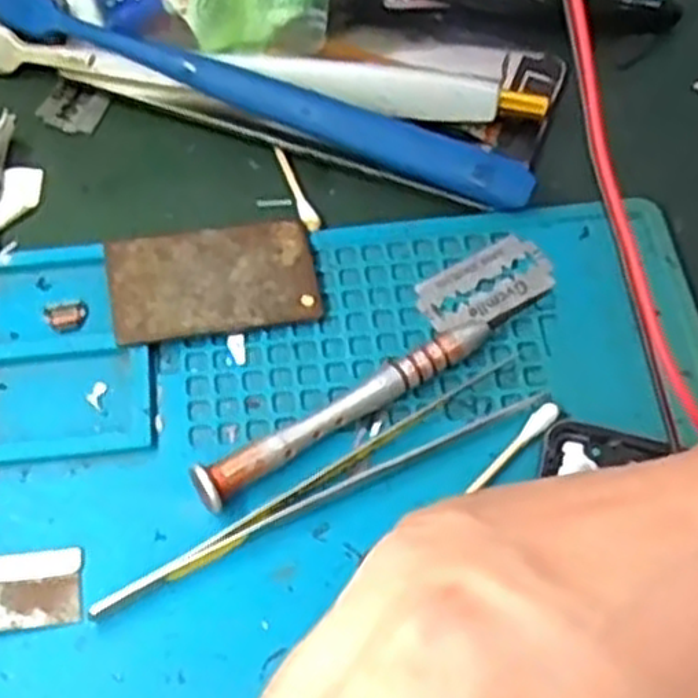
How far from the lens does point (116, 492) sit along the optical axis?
0.249m

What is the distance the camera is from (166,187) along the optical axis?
0.310 meters

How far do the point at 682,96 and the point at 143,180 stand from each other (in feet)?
0.600

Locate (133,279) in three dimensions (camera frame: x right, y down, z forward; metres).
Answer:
(-0.063, -0.020, 0.276)

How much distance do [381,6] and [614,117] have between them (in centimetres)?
9.2

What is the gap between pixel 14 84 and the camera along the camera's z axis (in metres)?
0.325

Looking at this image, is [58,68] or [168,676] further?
[58,68]

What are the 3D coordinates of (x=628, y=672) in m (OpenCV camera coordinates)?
(0.045, 0.052, 0.150)

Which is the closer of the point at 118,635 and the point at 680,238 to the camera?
the point at 118,635

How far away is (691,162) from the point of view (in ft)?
1.026

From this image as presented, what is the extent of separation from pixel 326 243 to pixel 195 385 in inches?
2.44

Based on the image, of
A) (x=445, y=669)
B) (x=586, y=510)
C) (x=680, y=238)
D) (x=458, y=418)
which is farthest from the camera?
(x=680, y=238)

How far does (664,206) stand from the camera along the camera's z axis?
0.301 meters

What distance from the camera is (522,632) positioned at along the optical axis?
152 mm

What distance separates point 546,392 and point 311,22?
0.144 m

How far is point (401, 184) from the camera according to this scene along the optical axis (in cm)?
30.4

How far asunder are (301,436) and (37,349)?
0.272 ft

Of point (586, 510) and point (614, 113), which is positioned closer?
point (586, 510)

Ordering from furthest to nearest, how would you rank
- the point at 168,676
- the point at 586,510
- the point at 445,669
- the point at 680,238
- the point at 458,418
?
1. the point at 680,238
2. the point at 458,418
3. the point at 168,676
4. the point at 586,510
5. the point at 445,669

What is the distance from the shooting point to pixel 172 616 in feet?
0.760

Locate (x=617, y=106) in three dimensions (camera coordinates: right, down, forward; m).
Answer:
(0.088, -0.079, 0.323)

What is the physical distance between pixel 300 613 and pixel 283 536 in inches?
0.81

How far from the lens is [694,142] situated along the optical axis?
31.9cm
